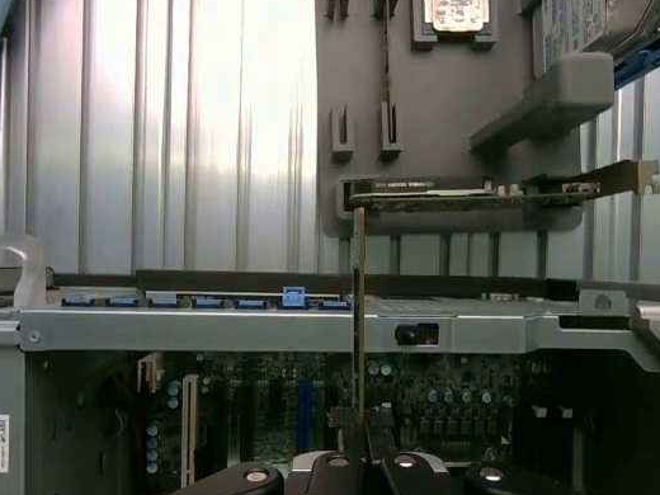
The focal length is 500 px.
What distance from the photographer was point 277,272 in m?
0.37

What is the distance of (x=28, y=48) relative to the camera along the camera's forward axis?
38.4 centimetres

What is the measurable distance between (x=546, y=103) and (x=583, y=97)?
2.1 centimetres

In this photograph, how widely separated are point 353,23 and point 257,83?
8.7 centimetres

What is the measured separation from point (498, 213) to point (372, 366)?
6.13 inches

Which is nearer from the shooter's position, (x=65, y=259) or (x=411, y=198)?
(x=411, y=198)

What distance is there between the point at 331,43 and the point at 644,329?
11.42 inches

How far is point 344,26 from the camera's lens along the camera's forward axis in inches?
15.35

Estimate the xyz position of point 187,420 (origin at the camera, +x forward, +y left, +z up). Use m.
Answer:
(0.350, 0.101, -0.123)

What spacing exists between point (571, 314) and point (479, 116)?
20.1 centimetres

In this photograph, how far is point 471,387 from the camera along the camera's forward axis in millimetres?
372

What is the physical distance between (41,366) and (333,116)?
0.813ft

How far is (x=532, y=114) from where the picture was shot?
0.29m

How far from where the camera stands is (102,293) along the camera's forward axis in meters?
0.34

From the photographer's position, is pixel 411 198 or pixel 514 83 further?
pixel 514 83

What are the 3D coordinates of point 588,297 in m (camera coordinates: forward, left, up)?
(0.243, -0.128, -0.025)

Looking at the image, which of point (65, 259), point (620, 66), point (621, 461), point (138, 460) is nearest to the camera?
point (620, 66)

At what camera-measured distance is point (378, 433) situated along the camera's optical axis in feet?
0.43

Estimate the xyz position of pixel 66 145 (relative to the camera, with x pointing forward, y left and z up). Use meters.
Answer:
(0.383, 0.199, 0.077)

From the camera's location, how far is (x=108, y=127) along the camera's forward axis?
385 mm

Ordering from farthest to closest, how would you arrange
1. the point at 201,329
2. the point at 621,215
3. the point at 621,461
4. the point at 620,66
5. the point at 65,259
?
the point at 621,215 → the point at 65,259 → the point at 621,461 → the point at 620,66 → the point at 201,329

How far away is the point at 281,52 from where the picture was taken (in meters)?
0.40

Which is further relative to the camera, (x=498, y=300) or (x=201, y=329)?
(x=498, y=300)
